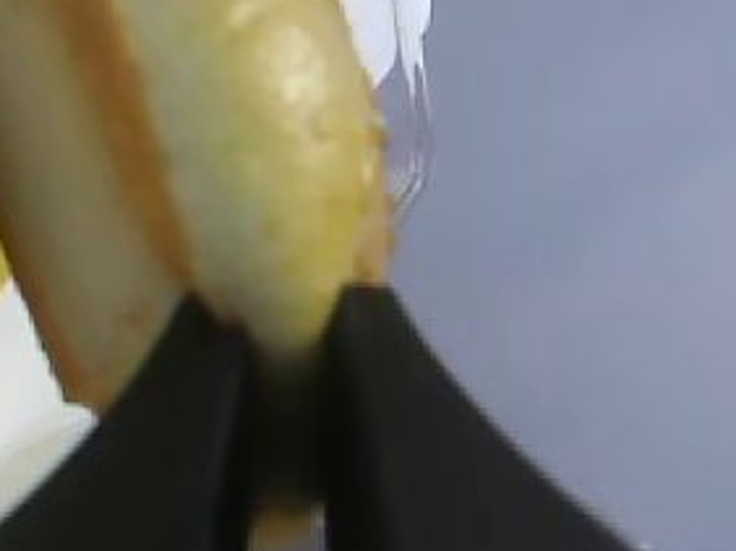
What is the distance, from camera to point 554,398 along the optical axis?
6.803 ft

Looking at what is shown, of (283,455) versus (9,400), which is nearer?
(283,455)

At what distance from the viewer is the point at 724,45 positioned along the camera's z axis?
1806mm

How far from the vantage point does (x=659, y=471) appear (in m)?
2.068

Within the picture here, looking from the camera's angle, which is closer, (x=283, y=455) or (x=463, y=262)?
(x=283, y=455)

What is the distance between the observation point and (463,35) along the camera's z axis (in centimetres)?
189.5

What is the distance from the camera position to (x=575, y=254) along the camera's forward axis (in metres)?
1.973

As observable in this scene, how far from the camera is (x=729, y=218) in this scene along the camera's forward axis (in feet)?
6.206

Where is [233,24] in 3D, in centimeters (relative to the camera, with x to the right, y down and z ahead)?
(-1.1, -2.1, 10.7)

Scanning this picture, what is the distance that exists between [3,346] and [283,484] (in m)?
0.166

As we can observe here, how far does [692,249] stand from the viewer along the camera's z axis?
192.0cm

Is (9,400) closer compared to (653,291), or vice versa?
(9,400)

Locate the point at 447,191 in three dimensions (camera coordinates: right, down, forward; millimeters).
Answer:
(123, -130, 1993)

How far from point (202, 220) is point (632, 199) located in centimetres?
185.7

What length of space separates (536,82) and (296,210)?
1.823 m

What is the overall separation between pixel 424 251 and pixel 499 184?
0.171 m

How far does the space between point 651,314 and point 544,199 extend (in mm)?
232

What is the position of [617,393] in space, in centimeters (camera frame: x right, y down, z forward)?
(38.0, 17.6, 203.7)

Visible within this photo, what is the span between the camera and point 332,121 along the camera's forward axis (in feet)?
0.364

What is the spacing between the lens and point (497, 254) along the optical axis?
6.595ft

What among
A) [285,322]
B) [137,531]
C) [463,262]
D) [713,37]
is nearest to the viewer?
[137,531]

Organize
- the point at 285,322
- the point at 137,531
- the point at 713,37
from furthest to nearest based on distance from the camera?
the point at 713,37 > the point at 285,322 > the point at 137,531
